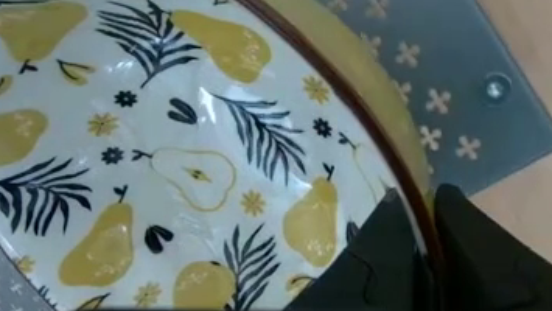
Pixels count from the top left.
the spot at pixel (118, 67) camera range:
13.6 centimetres.
distance from camera to the spot at pixel (470, 167):
12.8 centimetres.
camera-nearest of the spot at pixel (381, 215) and the spot at pixel (238, 160):
The spot at pixel (381, 215).
the spot at pixel (381, 215)–the spot at pixel (549, 132) distance:
6.6 centimetres.
sensor-to-spot at pixel (549, 132) distance:
12.1 centimetres.
measured distance the spot at pixel (470, 167) to the spot at pixel (440, 153):
0.9 centimetres.
camera depth of the spot at pixel (171, 38):
12.7 centimetres.
